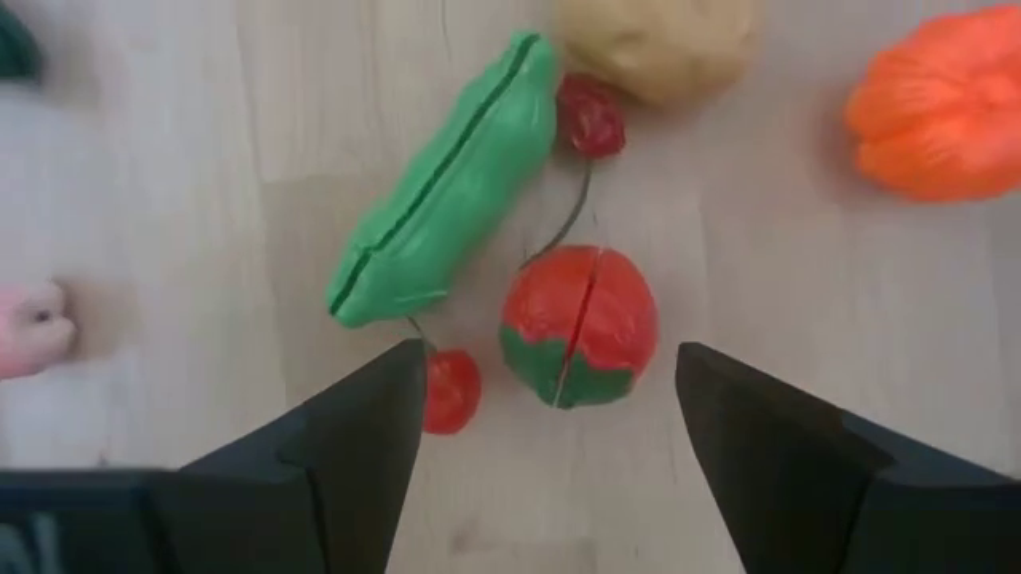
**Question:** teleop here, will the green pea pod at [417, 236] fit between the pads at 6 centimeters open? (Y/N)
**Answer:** Y

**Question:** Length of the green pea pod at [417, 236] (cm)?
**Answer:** about 9.2 centimeters

